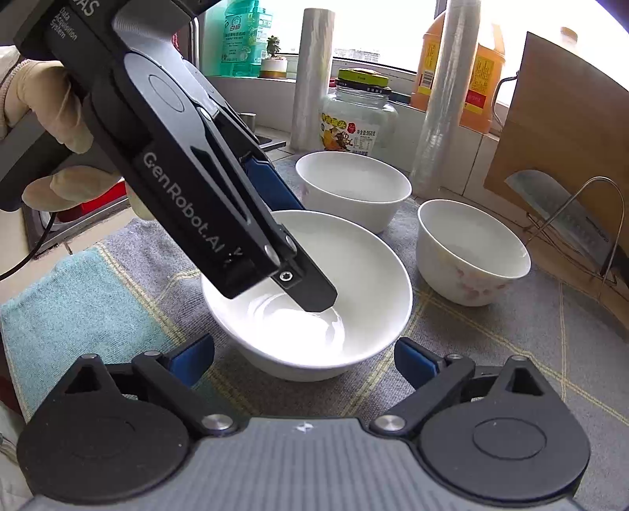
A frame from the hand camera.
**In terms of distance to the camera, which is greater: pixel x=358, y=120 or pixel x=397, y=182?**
Pixel x=358, y=120.

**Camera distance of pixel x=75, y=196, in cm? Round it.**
11 cm.

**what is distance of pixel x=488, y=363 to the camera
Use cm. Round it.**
18 cm.

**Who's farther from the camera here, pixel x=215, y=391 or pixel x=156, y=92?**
Pixel x=215, y=391.

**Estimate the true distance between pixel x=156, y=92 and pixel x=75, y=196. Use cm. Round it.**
8 cm.

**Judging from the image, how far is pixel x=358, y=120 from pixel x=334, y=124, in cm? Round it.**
3 cm.

